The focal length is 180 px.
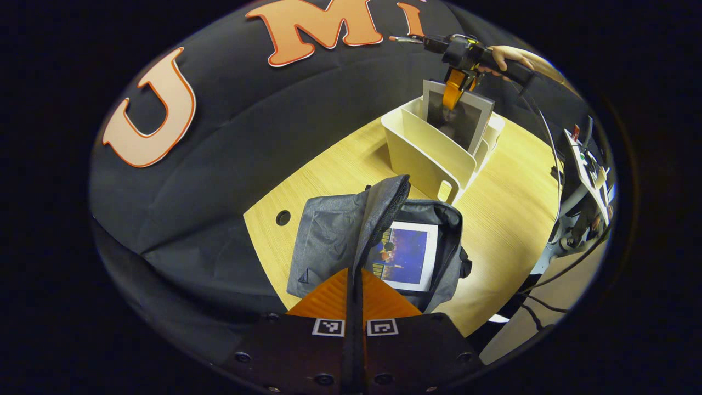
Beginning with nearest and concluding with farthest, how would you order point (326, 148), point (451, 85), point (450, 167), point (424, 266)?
1. point (451, 85)
2. point (424, 266)
3. point (450, 167)
4. point (326, 148)

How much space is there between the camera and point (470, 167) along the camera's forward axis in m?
0.333

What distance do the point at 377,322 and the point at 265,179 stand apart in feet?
1.904

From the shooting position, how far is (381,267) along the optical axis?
0.348 meters

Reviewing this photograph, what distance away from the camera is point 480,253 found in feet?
1.060

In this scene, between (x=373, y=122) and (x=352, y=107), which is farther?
(x=373, y=122)

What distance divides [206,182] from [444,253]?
645mm

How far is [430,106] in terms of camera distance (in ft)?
1.073

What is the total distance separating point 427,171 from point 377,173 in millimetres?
192

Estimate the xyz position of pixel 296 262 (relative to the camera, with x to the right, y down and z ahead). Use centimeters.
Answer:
(-13.6, 18.1, 40.9)

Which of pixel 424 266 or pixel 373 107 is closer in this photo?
pixel 424 266

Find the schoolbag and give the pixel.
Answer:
[375,238]

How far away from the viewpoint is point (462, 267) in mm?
302

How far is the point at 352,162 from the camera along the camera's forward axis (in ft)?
1.901

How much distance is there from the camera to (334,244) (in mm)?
414

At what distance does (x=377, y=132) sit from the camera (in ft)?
2.032

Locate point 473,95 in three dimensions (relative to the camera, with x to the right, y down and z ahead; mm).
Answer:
(235, -227, 212)

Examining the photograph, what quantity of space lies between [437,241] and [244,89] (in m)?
0.588
